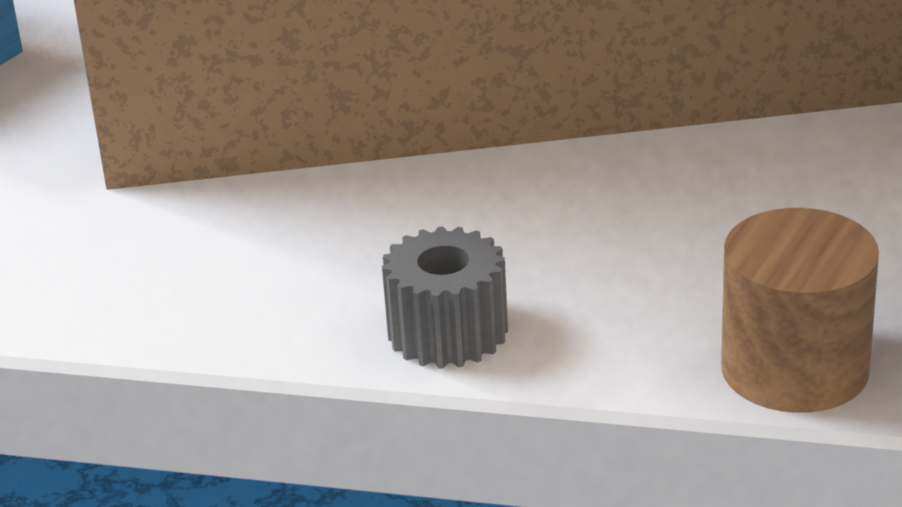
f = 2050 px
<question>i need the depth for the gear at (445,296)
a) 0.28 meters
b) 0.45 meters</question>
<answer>b)</answer>
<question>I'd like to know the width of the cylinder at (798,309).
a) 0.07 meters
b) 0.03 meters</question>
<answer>b)</answer>
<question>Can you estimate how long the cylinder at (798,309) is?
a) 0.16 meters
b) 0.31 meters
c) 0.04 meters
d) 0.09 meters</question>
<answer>c)</answer>
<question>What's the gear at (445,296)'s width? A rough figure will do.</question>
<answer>0.03 meters</answer>
